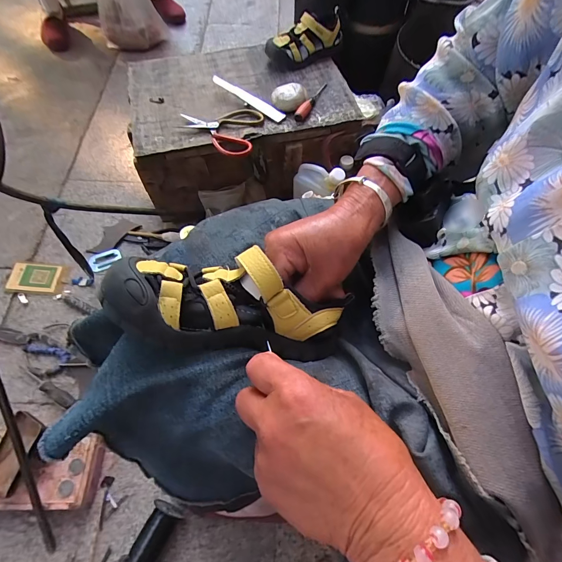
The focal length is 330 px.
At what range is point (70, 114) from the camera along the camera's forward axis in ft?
3.022

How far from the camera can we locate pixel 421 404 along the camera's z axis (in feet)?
0.792

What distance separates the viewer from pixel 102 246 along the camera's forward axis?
0.778 meters

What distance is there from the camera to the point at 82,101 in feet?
3.076

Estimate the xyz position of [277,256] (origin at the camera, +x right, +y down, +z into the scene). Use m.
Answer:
(-0.003, -0.019, 0.256)

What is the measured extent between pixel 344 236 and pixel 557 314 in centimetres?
13.8

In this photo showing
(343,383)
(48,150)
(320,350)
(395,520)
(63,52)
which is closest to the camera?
(395,520)

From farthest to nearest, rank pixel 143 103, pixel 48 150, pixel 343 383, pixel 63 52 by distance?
pixel 63 52 > pixel 48 150 > pixel 143 103 > pixel 343 383

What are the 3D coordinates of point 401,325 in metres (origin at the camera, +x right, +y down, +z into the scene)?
(0.095, 0.035, 0.257)

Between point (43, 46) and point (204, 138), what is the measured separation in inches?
29.53

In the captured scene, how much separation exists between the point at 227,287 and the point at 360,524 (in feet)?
0.556

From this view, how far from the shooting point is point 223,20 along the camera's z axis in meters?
0.980

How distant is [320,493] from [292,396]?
5.1 cm

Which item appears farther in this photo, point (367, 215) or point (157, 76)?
point (157, 76)

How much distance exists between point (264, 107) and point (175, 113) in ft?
0.596

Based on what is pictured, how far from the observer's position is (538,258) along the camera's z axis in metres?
0.192

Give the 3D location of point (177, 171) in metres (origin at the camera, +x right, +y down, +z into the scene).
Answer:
(-0.213, -0.227, 0.676)

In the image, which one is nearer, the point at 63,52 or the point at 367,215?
the point at 367,215

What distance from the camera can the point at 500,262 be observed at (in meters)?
0.211

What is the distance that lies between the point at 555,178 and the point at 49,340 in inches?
32.01

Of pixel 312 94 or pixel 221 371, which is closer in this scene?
pixel 221 371

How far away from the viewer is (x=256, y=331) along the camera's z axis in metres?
0.265

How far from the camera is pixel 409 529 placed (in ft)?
0.503
